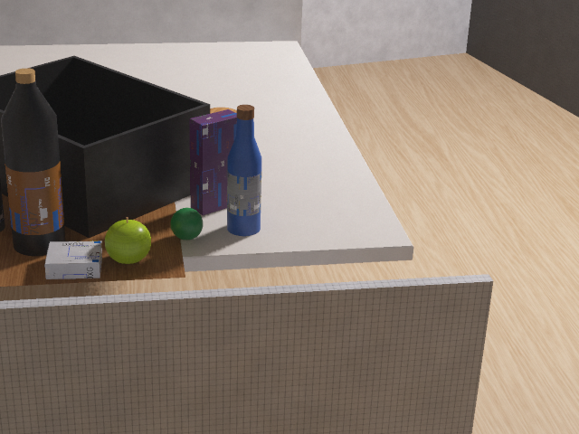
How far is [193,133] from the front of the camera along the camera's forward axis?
1.853 metres

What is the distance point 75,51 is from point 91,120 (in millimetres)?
609

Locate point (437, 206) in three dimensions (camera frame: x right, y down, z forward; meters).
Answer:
(0.514, -0.036, 3.602)

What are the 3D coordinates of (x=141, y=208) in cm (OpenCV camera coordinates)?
(-26.9, -1.6, 188.5)

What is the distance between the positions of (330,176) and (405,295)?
2.146 feet

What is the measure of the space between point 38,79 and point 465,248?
1.678m

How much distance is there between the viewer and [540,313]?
9.823 feet

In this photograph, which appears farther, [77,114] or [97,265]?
[77,114]

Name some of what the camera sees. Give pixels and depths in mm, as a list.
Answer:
- bottle (33, 168): 1674 mm

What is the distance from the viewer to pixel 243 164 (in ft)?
5.817

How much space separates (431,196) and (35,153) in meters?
2.207

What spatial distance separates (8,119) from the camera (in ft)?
5.406

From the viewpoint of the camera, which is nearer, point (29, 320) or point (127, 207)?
point (29, 320)

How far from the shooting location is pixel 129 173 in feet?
6.015

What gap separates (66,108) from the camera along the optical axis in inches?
86.06

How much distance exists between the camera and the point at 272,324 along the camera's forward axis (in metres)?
1.440

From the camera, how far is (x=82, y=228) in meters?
1.811

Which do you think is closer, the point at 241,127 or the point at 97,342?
the point at 97,342
